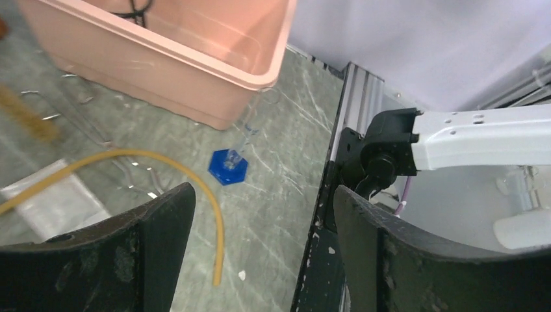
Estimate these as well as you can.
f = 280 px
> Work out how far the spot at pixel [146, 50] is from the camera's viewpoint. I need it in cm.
28.0 cm
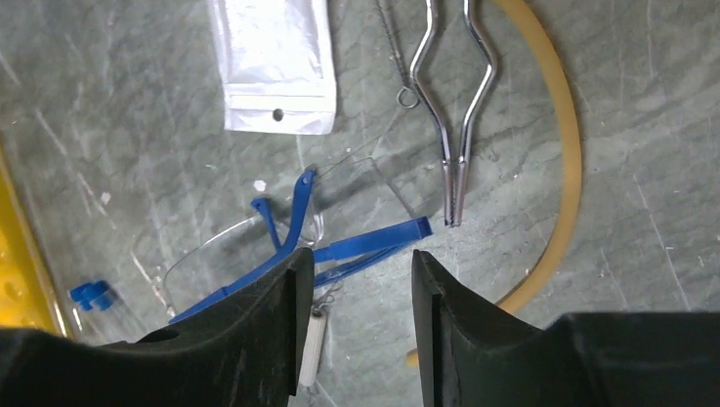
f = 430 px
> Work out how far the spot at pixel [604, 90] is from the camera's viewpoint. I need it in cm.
15.8 cm
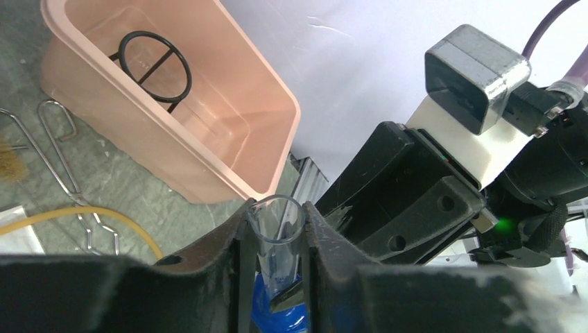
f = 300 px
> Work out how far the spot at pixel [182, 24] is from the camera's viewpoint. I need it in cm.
42.9 cm
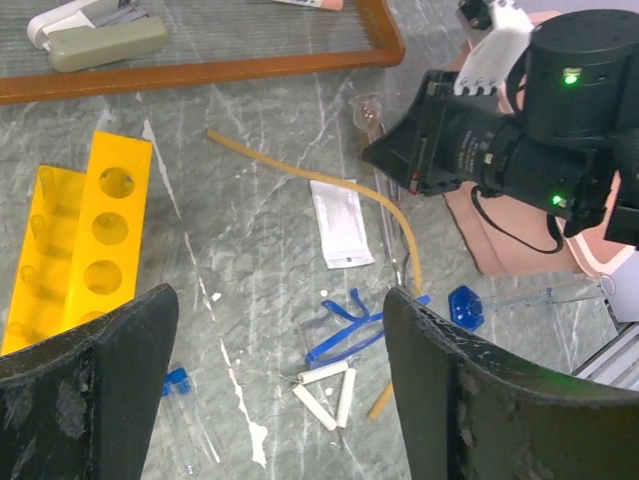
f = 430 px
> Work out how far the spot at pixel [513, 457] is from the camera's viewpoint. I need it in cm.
6.2 cm
